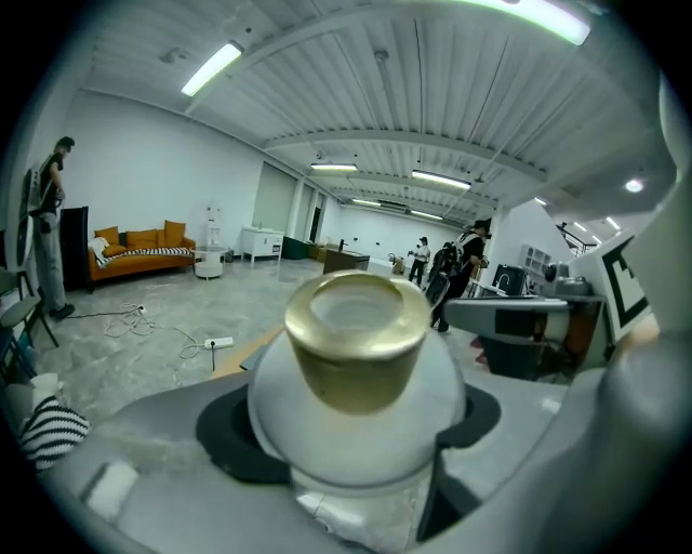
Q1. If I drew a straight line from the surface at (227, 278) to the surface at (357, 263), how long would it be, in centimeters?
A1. Around 204.8 centimeters.

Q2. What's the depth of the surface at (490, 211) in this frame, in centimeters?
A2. Around 321.1 centimeters.

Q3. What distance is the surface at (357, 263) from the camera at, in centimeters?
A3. Around 217.9 centimeters.

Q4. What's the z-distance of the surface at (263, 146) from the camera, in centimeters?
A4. Around 273.8 centimeters.

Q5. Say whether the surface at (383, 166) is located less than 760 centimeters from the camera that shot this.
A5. Yes.

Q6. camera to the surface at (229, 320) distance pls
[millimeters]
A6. Around 1337 millimeters.

